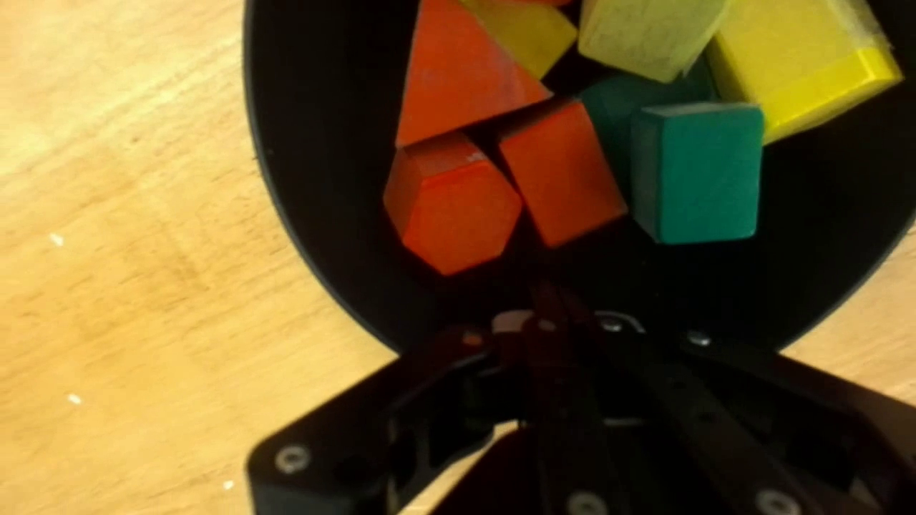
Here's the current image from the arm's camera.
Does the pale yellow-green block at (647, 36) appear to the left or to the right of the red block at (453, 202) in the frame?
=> Right.
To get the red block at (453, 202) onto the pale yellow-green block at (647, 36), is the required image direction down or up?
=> Up.
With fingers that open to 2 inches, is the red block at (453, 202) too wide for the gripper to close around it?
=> No.
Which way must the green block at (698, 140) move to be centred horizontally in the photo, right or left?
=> Left.
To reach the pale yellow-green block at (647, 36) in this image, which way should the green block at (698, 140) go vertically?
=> Up.
